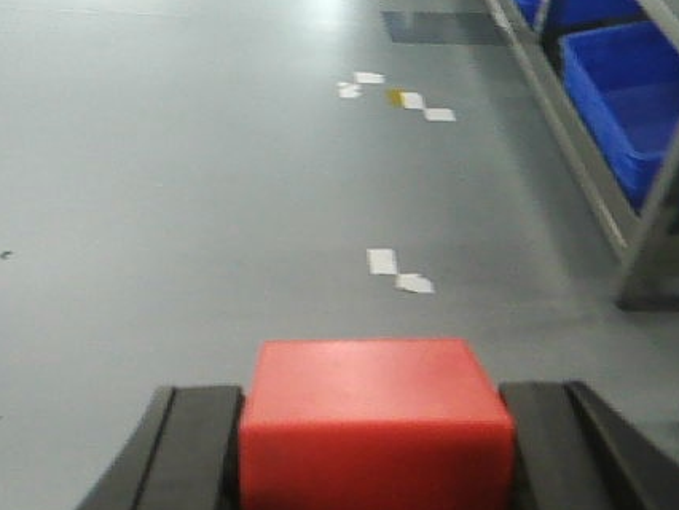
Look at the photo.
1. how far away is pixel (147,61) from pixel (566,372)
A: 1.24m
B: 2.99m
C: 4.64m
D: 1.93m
A: 1.24m
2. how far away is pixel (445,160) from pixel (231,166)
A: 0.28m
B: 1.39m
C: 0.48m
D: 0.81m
C: 0.48m
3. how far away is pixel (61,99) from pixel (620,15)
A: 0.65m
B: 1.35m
B: 1.35m
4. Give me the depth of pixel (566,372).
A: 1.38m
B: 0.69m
A: 1.38m
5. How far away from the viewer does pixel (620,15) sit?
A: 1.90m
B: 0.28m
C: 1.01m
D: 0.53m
A: 1.90m
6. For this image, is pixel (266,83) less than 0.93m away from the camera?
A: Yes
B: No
B: No
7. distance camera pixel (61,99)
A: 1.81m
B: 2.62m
A: 1.81m
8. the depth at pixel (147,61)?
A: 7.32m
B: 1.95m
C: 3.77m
B: 1.95m
